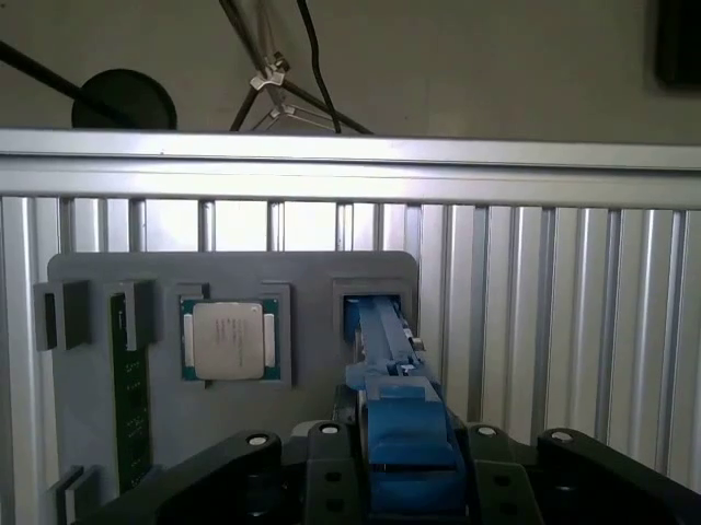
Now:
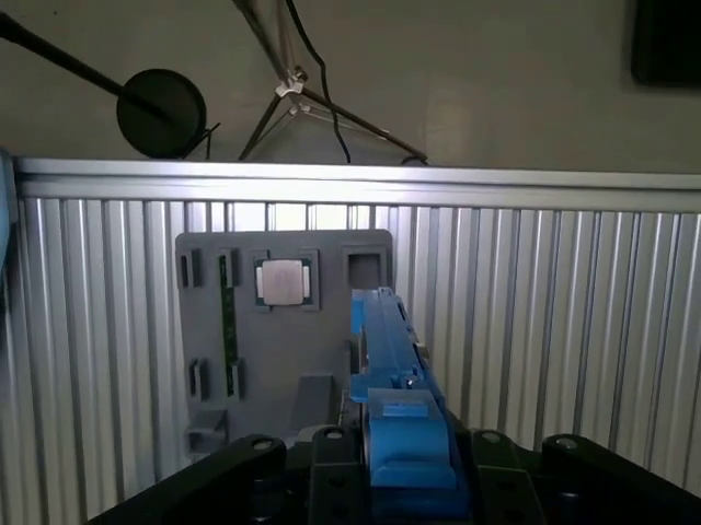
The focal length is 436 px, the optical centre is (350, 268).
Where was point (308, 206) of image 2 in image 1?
[271, 205]
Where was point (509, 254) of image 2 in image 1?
[605, 286]
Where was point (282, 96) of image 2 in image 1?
[258, 90]
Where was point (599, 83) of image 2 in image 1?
[621, 88]
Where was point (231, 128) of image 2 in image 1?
hidden
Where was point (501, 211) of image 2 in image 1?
[590, 216]
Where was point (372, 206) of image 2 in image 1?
[381, 208]
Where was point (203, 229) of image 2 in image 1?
[94, 246]
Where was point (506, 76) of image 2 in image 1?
[517, 79]
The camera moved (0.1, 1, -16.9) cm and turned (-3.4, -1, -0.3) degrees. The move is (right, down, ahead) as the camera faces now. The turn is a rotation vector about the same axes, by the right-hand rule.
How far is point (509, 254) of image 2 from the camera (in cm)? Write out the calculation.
In image 1: (605, 286)
Lens distortion: small
Without the rotation = (605, 286) rotated by (3.4, 1, 0.3) degrees = (615, 262)
Shift in x = 615 − 509 = 106 px
Pixels from centre = 615 − 350 = 265 px
Depth = (focal length × move right − pixels from centre × move ahead) ÷ shift = (436 × 0.1 − 265 × (-16.9)) ÷ 106 = (43.6 − (-4478.5)) ÷ 106 = 4522.1 ÷ 106 = 42.7 cm
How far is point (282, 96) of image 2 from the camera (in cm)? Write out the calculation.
In image 1: (258, 90)
Lens distortion: small
Without the rotation = (258, 90) rotated by (3.4, 1, 0.3) degrees = (265, 59)
Shift in y = 59 − 96 = -37 px
Pixels from centre = 59 − 268 = -209 px
Depth = (focal length × move down − pixels from centre × move ahead) ÷ shift = (436 × 1 − (-209) × (-16.9)) ÷ (-37) = (436 − 3532.1) ÷ (-37) = -3096.1 ÷ (-37) = 83.7 cm
